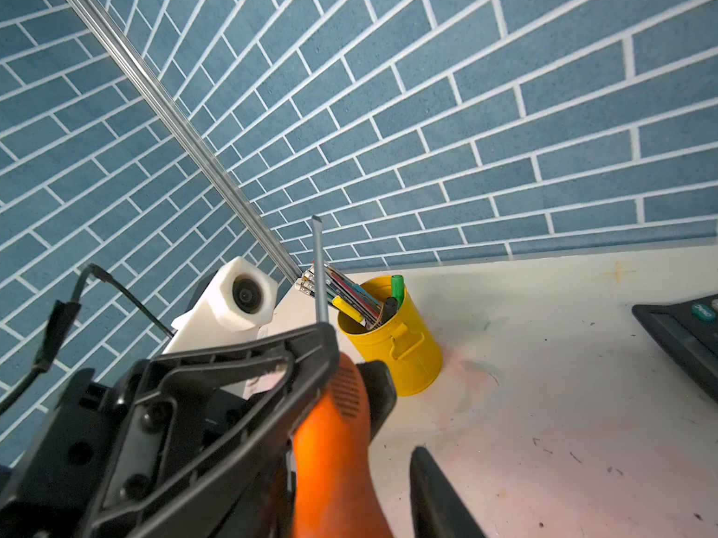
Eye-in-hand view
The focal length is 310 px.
The camera's distance to the spot at (314,191) comes out to 64.9 cm.
Seen from the camera, the screwdriver located at (338,427) lies at a depth of 7.7 cm.
The camera is separated from the spot at (254,58) by 51.2 cm.
The spot at (455,418) has a depth from the camera of 34.9 cm.
